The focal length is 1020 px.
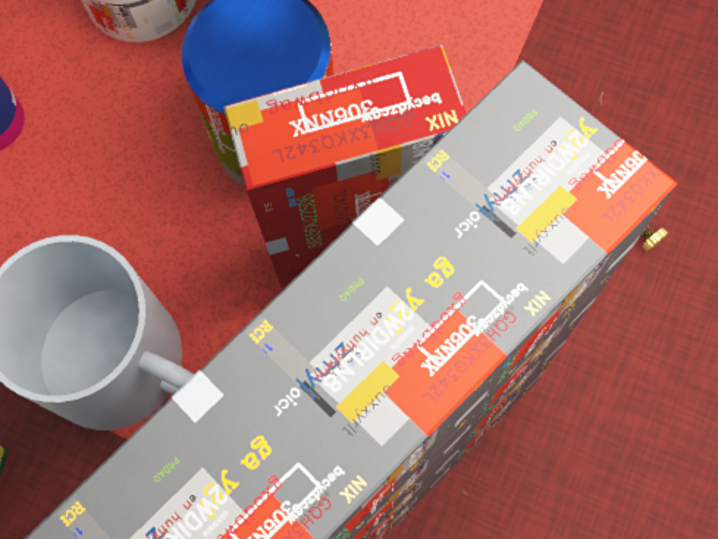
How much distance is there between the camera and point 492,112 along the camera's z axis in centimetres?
29.0

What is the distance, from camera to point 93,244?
48.9 centimetres

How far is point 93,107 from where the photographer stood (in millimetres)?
611

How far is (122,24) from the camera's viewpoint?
597 millimetres

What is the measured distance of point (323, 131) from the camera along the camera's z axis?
407mm

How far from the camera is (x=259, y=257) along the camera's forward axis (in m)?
0.579

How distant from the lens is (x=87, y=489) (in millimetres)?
262

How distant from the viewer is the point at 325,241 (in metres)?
0.484
